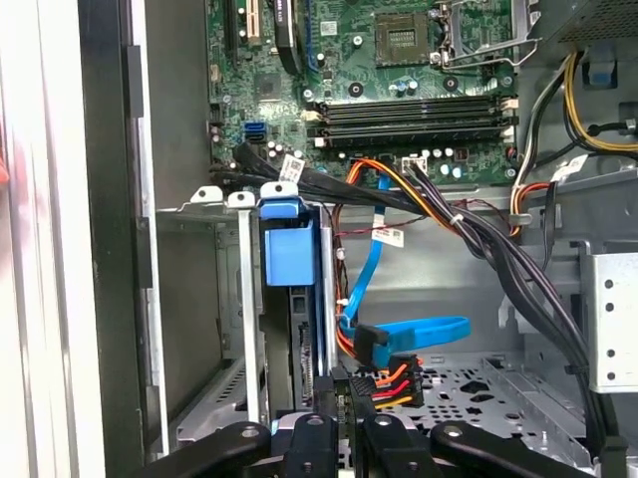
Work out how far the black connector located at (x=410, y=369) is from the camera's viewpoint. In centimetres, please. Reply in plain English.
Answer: The z-distance from the camera to the black connector located at (x=410, y=369) is 18.9 centimetres.
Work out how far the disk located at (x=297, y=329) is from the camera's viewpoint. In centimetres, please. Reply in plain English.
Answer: The z-distance from the camera to the disk located at (x=297, y=329) is 18.8 centimetres.
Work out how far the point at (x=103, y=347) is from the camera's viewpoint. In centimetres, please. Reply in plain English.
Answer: The z-distance from the camera to the point at (x=103, y=347) is 17.2 centimetres.
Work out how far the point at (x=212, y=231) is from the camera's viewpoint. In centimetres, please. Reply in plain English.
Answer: The z-distance from the camera to the point at (x=212, y=231) is 33.4 centimetres.
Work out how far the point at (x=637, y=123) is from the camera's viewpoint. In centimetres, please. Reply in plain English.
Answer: The z-distance from the camera to the point at (x=637, y=123) is 31.1 centimetres.
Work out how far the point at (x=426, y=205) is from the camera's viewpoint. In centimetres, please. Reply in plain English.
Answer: The z-distance from the camera to the point at (x=426, y=205) is 26.3 centimetres.
